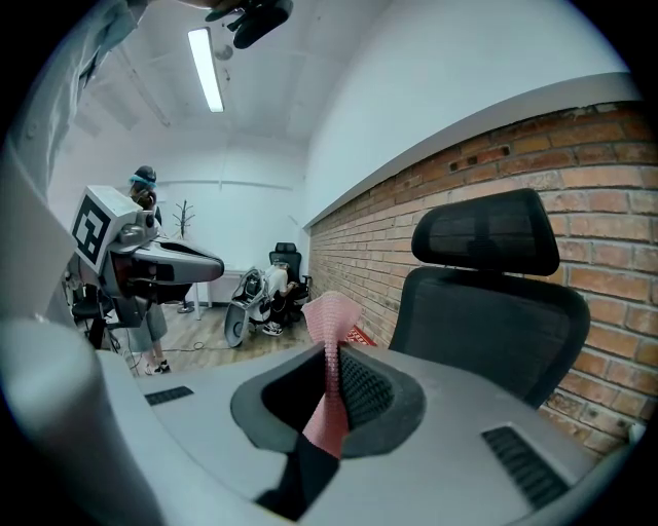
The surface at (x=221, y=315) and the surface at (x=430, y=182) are 282.7 cm apart.
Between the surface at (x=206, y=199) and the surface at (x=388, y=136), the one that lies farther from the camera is the surface at (x=206, y=199).
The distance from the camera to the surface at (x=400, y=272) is 69.8 cm.
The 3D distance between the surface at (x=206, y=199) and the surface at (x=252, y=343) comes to 234.7 cm.
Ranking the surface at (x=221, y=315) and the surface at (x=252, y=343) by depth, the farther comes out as the surface at (x=221, y=315).
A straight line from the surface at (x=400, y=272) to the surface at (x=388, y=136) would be 65.9 cm long.
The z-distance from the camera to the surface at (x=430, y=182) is 53.5 cm.
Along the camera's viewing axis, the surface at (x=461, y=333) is 29.9 cm out.
